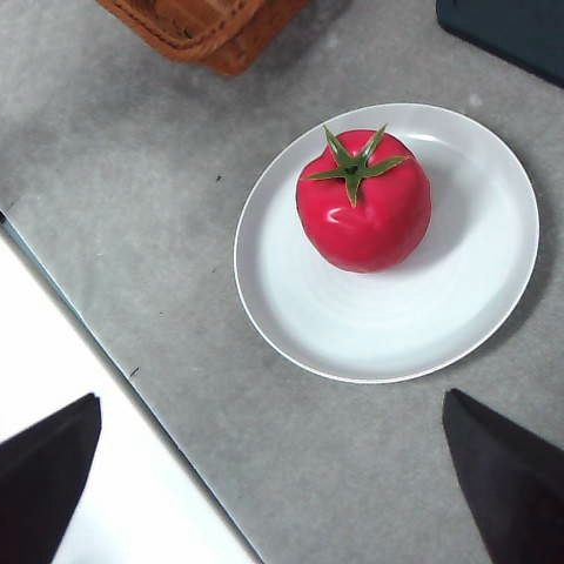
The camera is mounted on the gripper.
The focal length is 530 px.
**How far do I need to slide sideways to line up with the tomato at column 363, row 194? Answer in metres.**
0.048 m to the right.

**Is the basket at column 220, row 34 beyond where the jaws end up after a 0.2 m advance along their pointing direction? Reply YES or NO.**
YES.

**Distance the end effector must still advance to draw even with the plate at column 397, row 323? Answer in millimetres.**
184 mm.

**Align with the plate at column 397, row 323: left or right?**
Right.

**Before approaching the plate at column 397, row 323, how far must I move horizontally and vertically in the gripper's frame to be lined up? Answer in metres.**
0.075 m to the right and 0.068 m down.

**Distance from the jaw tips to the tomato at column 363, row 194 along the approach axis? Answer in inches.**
7.0 in.

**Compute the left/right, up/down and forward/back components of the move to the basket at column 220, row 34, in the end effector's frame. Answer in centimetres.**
3.7 cm to the left, 9.8 cm up and 30.6 cm forward.

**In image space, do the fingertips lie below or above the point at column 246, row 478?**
Above.

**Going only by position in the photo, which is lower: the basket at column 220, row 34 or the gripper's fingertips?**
The gripper's fingertips.

